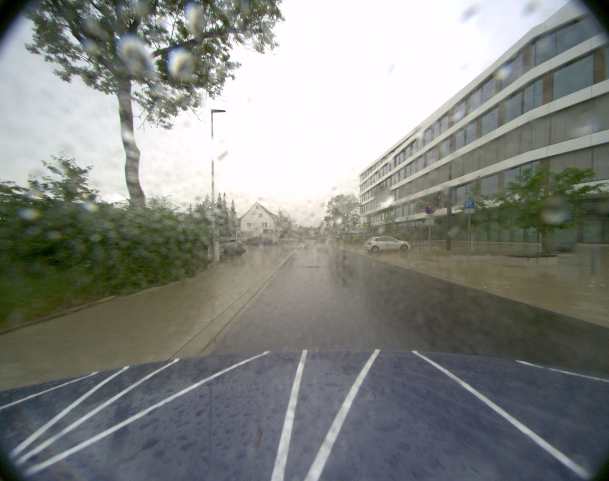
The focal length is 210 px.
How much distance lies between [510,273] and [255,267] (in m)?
12.3

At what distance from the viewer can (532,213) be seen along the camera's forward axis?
1294 cm

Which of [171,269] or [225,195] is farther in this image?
[225,195]

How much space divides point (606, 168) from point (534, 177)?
482 inches

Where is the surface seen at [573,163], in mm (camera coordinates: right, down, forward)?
(25014, -7403, 19965)

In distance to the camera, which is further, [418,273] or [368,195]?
[368,195]

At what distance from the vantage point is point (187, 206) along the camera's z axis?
67022 mm

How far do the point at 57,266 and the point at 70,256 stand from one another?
0.54 meters

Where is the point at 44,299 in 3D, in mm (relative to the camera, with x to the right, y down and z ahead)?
(-5394, 1177, 4425)

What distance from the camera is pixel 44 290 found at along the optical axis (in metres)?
4.64

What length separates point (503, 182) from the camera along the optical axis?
26011mm

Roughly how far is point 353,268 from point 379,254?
25.7 feet

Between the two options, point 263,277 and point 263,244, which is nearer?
point 263,277

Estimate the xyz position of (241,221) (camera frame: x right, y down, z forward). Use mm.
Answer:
(-18764, -6407, 62716)

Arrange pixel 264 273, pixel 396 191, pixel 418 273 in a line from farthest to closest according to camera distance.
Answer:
pixel 396 191, pixel 264 273, pixel 418 273

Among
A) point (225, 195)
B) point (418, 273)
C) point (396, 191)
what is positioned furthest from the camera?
point (225, 195)

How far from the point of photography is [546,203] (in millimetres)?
12725

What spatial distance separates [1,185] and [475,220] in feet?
105

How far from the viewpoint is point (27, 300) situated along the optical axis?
13.9 ft

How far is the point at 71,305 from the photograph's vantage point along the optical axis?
4.73 m

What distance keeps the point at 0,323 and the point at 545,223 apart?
76.4 feet

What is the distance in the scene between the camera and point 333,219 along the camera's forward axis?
2494 inches

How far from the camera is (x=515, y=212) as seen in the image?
14.2m
